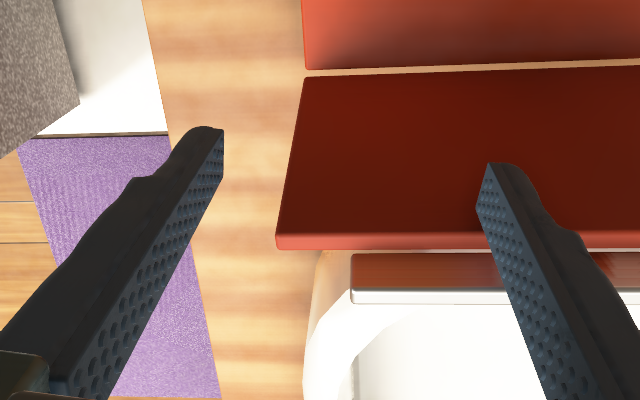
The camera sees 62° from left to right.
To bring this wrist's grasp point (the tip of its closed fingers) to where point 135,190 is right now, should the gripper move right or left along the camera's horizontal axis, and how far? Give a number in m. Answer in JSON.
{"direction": "left", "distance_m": 0.053}

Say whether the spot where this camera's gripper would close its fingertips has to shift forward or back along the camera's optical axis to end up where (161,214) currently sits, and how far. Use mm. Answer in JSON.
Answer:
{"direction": "back", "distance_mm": 50}

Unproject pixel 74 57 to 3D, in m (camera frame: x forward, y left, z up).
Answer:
(1.181, 0.544, 0.316)

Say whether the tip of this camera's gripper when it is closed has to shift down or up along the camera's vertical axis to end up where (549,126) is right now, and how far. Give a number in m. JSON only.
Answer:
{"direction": "up", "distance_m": 0.020}

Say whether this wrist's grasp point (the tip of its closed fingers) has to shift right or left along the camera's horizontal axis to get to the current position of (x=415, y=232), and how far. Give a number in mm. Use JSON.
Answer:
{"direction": "right", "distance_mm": 21}

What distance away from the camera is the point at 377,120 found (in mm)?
229

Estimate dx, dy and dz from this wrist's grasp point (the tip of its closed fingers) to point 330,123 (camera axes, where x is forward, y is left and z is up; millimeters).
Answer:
(62, 6, 23)

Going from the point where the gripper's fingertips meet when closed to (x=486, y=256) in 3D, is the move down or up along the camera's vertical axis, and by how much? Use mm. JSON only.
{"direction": "down", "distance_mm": 28}

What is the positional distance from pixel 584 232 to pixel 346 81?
0.135 meters

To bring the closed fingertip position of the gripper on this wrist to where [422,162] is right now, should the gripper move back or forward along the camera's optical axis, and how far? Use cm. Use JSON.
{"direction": "forward", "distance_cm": 3.5}

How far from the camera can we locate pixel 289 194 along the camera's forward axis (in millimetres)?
192

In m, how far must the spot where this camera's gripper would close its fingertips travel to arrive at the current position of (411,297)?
0.045

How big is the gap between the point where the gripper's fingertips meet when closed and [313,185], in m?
0.031

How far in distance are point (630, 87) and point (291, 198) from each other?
0.163m

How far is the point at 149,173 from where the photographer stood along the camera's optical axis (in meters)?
1.334

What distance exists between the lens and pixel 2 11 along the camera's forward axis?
948 mm

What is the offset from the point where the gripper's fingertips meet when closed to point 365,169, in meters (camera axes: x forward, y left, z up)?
(0.034, -0.007, 0.002)

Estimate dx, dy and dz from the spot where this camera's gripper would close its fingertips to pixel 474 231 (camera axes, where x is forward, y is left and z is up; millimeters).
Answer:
(3, -39, -20)

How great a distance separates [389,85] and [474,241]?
0.108m

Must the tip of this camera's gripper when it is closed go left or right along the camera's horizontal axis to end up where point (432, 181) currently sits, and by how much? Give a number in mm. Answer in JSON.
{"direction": "right", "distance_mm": 31}
